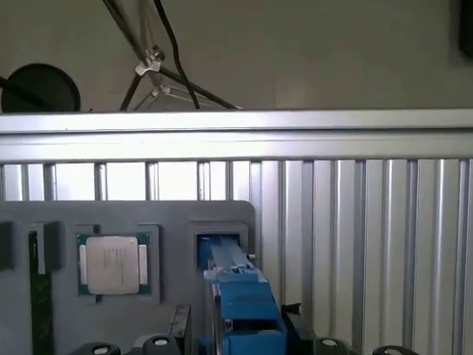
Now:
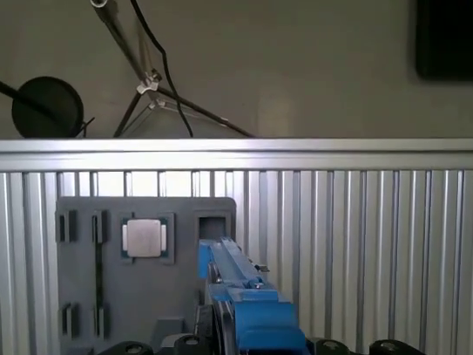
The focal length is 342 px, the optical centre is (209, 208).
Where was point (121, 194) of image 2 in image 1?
[91, 198]
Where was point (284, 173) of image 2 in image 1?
[333, 164]
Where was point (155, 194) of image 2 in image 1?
[142, 198]
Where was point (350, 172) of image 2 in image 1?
[435, 162]
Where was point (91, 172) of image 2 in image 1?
[47, 164]
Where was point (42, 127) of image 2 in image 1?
hidden
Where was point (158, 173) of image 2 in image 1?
[147, 164]
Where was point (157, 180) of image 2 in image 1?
[145, 176]
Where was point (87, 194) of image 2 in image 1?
[40, 197]
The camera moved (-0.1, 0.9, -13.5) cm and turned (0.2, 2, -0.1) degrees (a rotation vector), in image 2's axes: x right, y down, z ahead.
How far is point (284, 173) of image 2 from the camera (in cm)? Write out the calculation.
Match in image 1: (333, 164)
Lens distortion: small
Without the rotation = (333, 164) rotated by (-0.2, -2, 0.1) degrees = (320, 166)
Disparity in x = 320 - 284 = 36 px
Pixels from centre = 320 - 209 = 111 px
Depth = (focal length * move right - pixels from centre * move ahead) / disparity = (342 * (-0.1) - 111 * (-13.5)) / 36 = (-34.2 - (-1498.5)) / 36 = 1464.3 / 36 = 40.7 cm
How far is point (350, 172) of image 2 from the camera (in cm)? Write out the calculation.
Match in image 1: (435, 162)
Lens distortion: small
Without the rotation = (435, 162) rotated by (-0.2, -2, 0.1) degrees = (418, 165)
Disparity in x = 418 - 350 = 68 px
Pixels from centre = 418 - 209 = 209 px
Depth = (focal length * move right - pixels from centre * move ahead) / disparity = (342 * (-0.1) - 209 * (-13.5)) / 68 = (-34.2 - (-2821.5)) / 68 = 2787.3 / 68 = 41.0 cm
